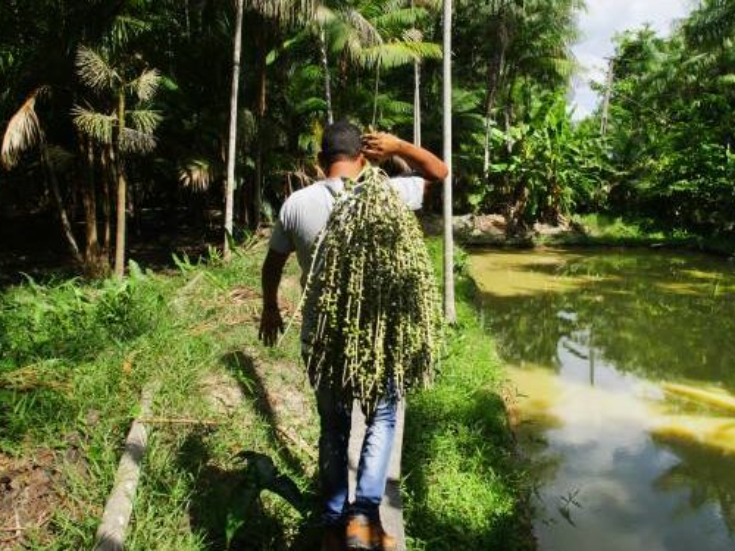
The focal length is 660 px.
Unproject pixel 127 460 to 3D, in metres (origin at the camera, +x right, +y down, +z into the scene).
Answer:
(-1.28, 0.99, 3.66)

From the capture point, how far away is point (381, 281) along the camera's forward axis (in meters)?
2.74

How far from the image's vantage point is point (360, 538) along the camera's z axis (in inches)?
113

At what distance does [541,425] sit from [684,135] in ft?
68.2

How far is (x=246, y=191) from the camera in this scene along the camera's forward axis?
21.1 m

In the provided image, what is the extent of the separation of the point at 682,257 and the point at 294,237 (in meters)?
19.9

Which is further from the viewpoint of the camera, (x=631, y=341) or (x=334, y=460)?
(x=631, y=341)

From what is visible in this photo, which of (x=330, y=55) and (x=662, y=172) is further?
(x=662, y=172)

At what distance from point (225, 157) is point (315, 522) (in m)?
15.0

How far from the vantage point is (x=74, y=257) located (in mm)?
16178

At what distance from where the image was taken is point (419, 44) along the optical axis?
16775 millimetres

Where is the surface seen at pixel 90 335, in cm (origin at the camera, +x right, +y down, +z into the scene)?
(-221, 48, 551)

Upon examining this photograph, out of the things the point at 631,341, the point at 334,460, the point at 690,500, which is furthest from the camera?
the point at 631,341

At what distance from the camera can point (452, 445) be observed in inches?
208

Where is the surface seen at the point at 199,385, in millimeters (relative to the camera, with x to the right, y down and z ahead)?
(-1189, 783, 4822)

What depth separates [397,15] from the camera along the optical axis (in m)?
17.4

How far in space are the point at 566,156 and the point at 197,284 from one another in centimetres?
1759

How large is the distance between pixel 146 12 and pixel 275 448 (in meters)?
11.3

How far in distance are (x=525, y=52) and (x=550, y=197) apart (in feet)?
20.9

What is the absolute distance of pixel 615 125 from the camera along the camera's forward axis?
3399cm

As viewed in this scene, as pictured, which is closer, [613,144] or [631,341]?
[631,341]

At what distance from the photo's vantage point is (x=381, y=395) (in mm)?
2844

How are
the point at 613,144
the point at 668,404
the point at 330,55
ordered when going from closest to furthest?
the point at 668,404, the point at 330,55, the point at 613,144
